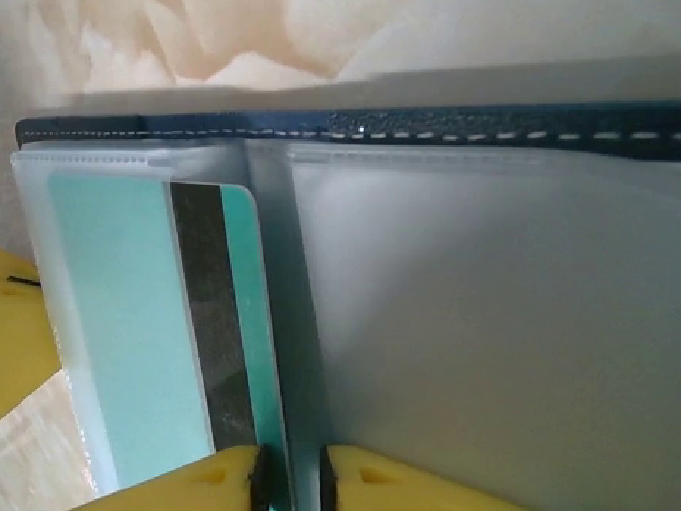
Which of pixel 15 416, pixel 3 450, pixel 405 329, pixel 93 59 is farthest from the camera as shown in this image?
pixel 3 450

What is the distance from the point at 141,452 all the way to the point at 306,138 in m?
0.080

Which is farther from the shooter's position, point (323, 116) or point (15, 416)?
point (15, 416)

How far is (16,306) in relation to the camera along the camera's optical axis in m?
0.120

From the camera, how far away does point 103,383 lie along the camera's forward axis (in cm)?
11.9

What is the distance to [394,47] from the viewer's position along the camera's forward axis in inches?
2.75

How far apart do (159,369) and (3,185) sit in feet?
0.302

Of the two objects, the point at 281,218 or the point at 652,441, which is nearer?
the point at 652,441

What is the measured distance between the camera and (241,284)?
0.084 meters

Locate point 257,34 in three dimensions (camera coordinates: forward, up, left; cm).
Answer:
(8.2, 3.2, 1.2)

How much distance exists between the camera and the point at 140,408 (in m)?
0.113

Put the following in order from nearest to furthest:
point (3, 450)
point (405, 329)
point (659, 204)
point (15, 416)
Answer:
point (659, 204) < point (405, 329) < point (15, 416) < point (3, 450)

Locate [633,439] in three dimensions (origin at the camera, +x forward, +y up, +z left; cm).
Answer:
(6.4, -2.0, -3.1)

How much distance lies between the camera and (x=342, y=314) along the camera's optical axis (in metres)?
0.082

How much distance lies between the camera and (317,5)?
74 millimetres

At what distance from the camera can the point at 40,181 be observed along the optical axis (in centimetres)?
10.9

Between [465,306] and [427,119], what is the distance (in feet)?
0.074

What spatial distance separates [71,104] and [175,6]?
0.144 feet

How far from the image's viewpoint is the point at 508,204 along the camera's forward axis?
0.212 ft

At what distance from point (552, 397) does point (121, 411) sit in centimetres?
8.9

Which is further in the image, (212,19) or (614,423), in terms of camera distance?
(212,19)

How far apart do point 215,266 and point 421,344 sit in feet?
0.107

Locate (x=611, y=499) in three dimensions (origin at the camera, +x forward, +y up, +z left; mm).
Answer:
(67, -28, -30)
